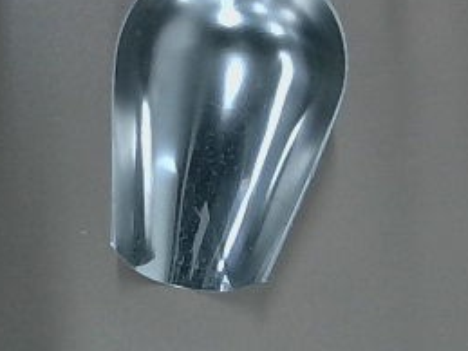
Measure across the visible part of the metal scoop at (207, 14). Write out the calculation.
Real span ≈ 8.6 cm
Edges: (131, 10), (338, 21)
Span in the image = √((338 - 131)² + (21 - 10)²) = 207 px
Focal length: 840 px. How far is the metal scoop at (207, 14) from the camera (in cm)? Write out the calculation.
Depth = focal length × real span / span in the image = 840 × 8.6 / 207 = 34.9 cm
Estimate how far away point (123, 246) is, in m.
0.365
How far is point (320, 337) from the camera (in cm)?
37.7
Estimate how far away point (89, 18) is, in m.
0.388
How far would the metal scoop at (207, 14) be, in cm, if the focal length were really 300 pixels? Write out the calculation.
Depth = focal length × real span / span in the image = 300 × 8.6 / 207 = 12.5 cm
